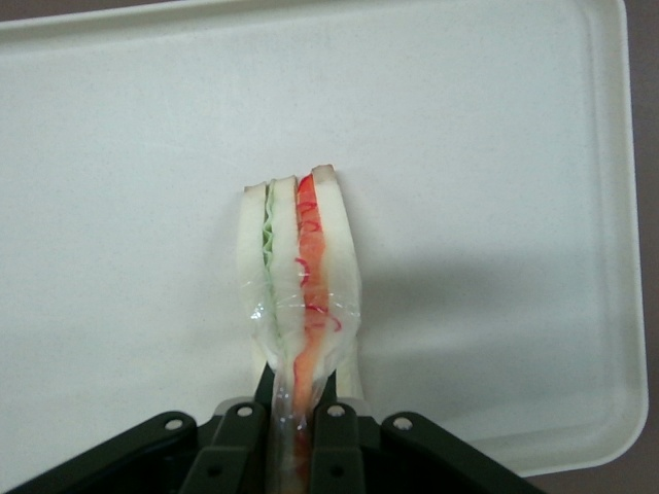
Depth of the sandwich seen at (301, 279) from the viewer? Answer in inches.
5.7 in.

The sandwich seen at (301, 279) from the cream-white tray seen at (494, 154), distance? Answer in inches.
5.1 in.

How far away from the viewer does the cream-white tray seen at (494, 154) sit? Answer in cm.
20.9 cm.

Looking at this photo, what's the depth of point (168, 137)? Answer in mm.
204 mm.

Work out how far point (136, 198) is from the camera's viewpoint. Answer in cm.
20.6 cm.

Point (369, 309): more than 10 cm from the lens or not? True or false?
True.

